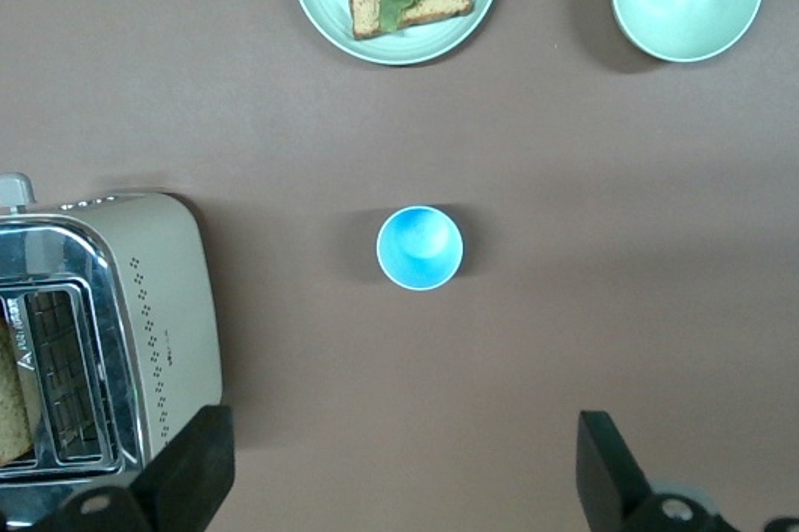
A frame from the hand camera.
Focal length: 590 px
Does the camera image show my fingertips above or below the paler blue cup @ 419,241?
below
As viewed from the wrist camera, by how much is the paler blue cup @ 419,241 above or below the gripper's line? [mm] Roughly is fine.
3 millimeters up
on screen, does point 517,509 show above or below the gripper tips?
below
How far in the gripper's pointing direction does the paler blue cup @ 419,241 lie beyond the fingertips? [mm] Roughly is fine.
around 439 millimeters
